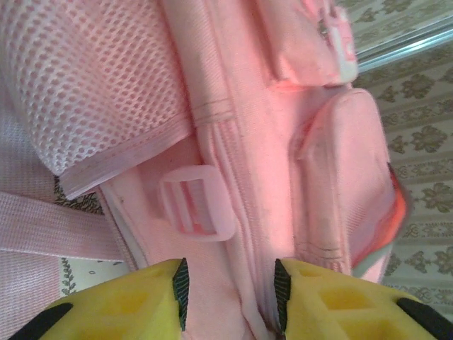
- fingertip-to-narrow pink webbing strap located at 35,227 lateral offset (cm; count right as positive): -9.8
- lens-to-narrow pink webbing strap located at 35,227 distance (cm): 13.6
